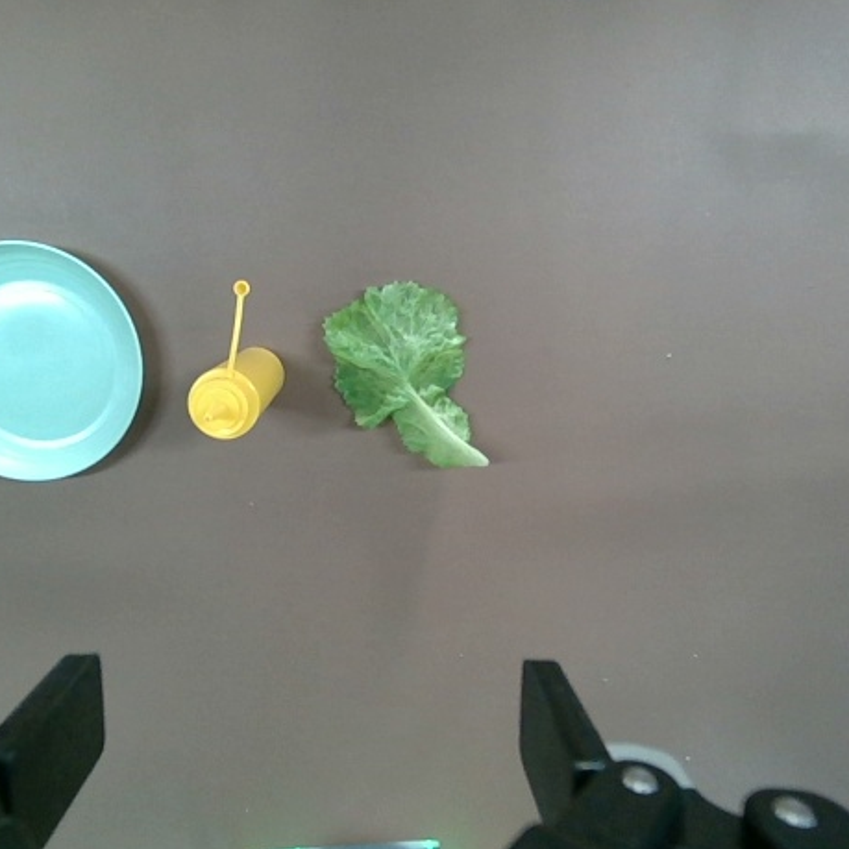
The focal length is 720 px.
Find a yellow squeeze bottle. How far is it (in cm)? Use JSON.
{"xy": [235, 393], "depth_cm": 46.2}
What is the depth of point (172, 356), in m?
0.611
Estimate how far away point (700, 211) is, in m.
0.583
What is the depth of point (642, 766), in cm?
10.6
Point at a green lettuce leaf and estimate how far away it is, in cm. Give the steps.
Pixel: (394, 343)
Edge pixels: (385, 286), (415, 452)
Apparent size = sqrt((415 - 385)^2 + (452 - 286)^2) = 169 px
Physical size: about 14.0 cm
Distance = focal length * physical size / apparent size = 720 * 14.0 / 169 = 59.6 cm
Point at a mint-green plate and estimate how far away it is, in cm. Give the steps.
Pixel: (21, 343)
Edge pixels: (23, 241), (23, 479)
Apparent size = 479 - 241 = 238 px
Physical size: about 20.0 cm
Distance = focal length * physical size / apparent size = 720 * 20.0 / 238 = 60.5 cm
